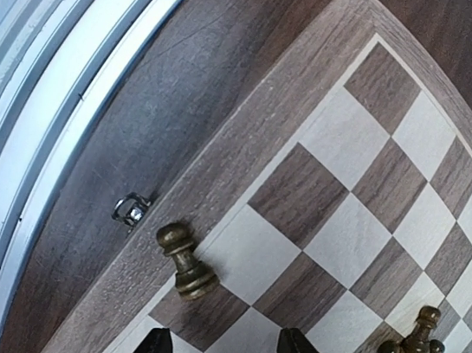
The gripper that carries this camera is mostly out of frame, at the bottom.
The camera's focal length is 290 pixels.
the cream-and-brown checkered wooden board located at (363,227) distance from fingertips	7.1 cm
